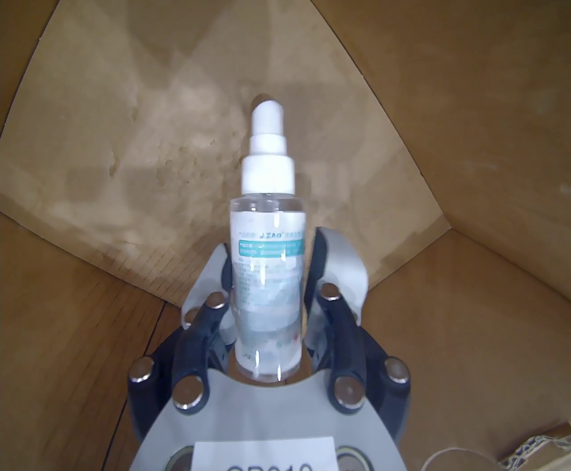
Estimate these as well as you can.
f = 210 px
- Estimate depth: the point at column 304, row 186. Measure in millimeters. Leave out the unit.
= 153
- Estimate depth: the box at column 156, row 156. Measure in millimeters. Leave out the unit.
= 130
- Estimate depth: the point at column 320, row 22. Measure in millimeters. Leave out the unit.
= 108
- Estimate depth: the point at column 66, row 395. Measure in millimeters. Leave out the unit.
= 101
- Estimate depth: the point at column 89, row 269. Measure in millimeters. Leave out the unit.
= 155
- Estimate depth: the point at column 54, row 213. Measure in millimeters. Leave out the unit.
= 136
